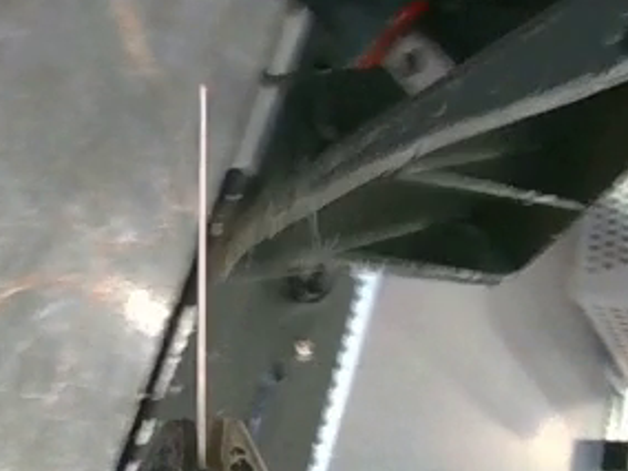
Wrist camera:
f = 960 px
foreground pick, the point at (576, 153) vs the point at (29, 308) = point at (576, 153)
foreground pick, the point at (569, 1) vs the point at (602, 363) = point at (569, 1)
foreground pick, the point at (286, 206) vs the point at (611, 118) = point at (286, 206)
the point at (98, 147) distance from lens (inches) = 15
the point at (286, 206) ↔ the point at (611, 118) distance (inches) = 3
